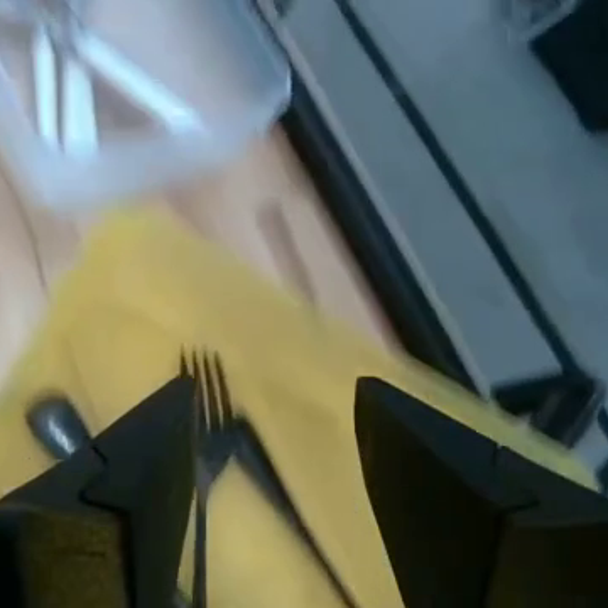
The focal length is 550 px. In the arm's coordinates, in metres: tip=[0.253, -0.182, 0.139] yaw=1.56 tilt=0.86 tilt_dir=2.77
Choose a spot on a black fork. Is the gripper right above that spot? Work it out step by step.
Black fork: at (218, 443)
Spot straight below the gripper: (120, 481)
Offset right in the picture ≈ 0.043 m
Offset up in the picture ≈ 0.018 m
Picture right, in the arm's axes = (cos(yaw), sin(yaw)) = (cos(1.56), sin(1.56)) = (0.011, 1.000)
Picture up, in the arm's axes = (-sin(yaw), cos(yaw)) = (-1.000, 0.011)
Move = offset right · picture right + offset up · picture up = 0.043 · (0.011, 1.000) + 0.018 · (-1.000, 0.011) = (-0.018, 0.043) m
New position = tip + move = (0.253, -0.182) + (-0.018, 0.043) = (0.235, -0.139) m
Length of the move = √((-0.018)² + 0.043²) = 0.047 m
Lined up (within 0.02 m)? 0.047 ≥ 0.02, so no
